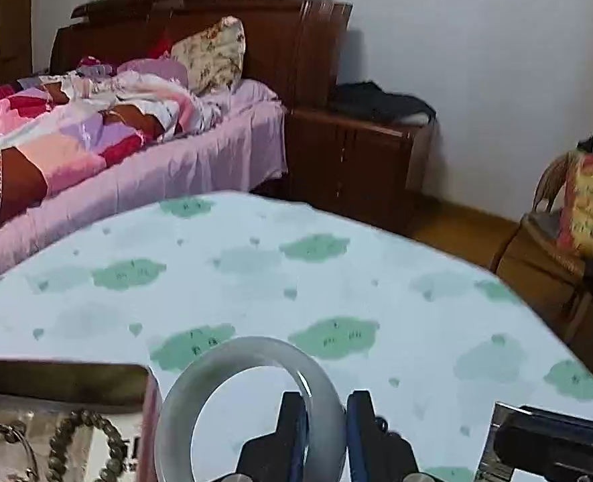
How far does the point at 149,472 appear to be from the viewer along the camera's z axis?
0.169 meters

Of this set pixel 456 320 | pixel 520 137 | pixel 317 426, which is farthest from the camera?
pixel 520 137

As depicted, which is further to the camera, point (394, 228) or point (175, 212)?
point (394, 228)

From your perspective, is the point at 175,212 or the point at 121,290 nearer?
the point at 121,290

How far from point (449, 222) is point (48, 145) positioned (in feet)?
5.429

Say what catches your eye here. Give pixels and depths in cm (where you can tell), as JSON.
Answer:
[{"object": "cloud-print tablecloth", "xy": [251, 278], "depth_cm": 36.8}, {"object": "open pink tin box", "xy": [50, 372], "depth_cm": 21.9}, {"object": "pale jade bangle", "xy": [211, 379]}, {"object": "bead bracelet", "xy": [84, 459]}]

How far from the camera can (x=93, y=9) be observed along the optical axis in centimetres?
211.9

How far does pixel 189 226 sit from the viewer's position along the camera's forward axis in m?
0.438

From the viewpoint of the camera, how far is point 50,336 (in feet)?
0.954

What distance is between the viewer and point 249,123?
1.475 m

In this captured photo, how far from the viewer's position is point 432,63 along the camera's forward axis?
5.360 feet

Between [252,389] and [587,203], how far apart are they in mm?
1065

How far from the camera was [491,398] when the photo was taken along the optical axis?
0.254 m

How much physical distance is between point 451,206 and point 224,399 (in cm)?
181.7

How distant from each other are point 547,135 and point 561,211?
2.316ft

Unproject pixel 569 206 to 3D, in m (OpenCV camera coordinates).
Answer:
(0.750, -0.121, 0.962)

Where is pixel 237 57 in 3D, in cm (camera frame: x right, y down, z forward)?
(-26.1, -80.3, 166.0)

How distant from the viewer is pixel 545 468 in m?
0.104
